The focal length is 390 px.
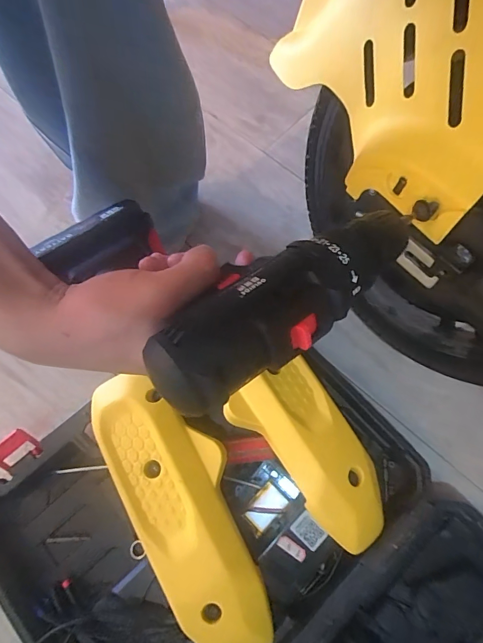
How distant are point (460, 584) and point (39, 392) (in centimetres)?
54.0

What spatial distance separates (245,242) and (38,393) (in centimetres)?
35.6

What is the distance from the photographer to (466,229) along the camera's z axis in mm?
273

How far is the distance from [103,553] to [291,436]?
25.0 centimetres

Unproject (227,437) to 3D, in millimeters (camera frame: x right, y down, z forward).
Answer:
(-16, 127, 426)

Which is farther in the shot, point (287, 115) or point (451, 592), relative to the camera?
point (287, 115)

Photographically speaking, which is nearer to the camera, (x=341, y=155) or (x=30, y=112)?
(x=30, y=112)

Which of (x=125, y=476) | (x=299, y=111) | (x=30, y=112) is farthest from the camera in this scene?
(x=299, y=111)

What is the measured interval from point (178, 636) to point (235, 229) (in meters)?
0.50

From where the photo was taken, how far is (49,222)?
0.59 metres

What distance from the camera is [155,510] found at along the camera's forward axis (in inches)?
14.68

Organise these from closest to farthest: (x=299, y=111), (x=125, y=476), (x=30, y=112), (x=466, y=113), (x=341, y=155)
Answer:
1. (x=466, y=113)
2. (x=30, y=112)
3. (x=125, y=476)
4. (x=341, y=155)
5. (x=299, y=111)

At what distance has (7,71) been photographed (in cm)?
24.6

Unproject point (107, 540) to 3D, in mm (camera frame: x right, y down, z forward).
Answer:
(-149, 244, 433)

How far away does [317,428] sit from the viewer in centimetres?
40.4

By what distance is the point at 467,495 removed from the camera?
45.0 centimetres

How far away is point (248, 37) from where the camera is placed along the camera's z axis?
736 millimetres

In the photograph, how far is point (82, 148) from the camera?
281 millimetres

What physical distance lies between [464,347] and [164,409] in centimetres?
32.3

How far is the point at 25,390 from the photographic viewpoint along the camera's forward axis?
507mm

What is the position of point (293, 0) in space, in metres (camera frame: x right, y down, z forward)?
(0.100, -0.620, 0.752)

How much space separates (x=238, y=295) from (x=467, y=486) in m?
0.42
